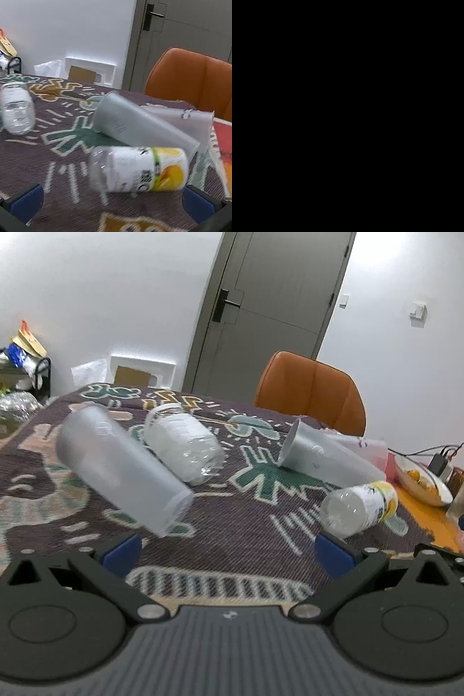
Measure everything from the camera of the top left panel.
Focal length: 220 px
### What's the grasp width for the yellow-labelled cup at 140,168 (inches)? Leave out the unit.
2.3

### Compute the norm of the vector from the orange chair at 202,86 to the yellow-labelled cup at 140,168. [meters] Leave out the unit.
0.708

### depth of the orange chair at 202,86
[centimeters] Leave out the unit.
83.9

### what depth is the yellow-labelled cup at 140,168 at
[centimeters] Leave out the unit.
26.5

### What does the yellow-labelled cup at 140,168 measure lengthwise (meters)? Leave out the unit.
0.132

